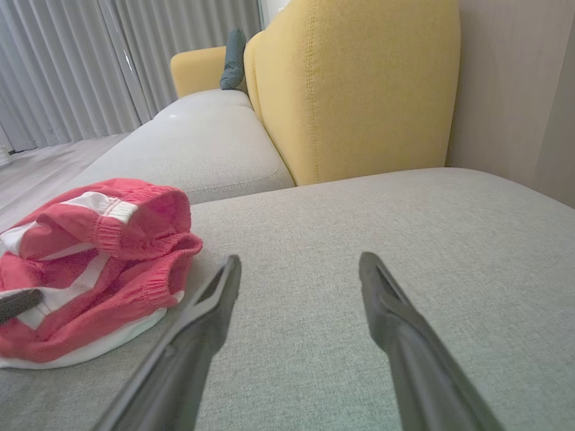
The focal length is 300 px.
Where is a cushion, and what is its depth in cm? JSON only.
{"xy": [200, 150], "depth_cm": 74.4}
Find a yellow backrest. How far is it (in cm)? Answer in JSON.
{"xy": [352, 60], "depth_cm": 48.3}
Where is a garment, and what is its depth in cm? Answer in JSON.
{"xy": [102, 249], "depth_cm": 19.9}
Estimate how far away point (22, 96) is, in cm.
303.0
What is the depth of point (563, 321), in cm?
19.5
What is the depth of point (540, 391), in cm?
16.0
